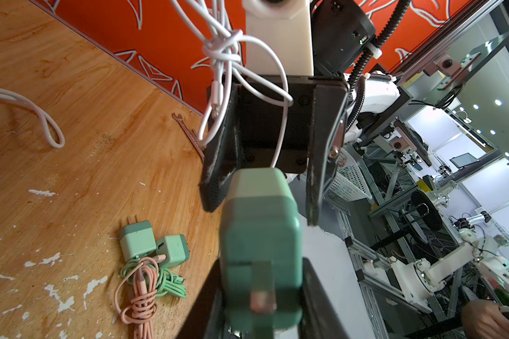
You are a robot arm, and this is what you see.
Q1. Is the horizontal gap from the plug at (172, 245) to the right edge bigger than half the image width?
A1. Yes.

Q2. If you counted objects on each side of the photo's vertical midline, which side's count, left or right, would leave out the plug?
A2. Right.

